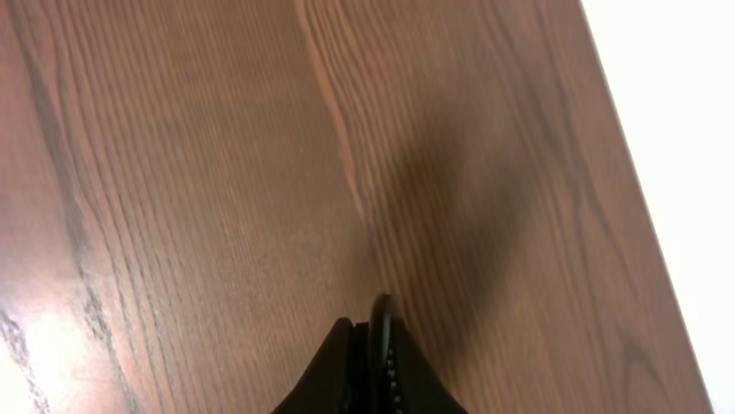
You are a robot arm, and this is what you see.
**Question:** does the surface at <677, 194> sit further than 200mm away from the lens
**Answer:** Yes

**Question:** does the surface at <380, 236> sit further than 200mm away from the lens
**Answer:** Yes

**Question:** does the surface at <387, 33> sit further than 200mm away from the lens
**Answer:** Yes

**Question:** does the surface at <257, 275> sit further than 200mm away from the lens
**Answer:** Yes

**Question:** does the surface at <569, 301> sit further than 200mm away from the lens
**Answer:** Yes

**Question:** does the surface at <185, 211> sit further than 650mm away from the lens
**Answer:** No

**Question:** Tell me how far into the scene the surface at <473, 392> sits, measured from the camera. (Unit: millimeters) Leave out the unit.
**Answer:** 330

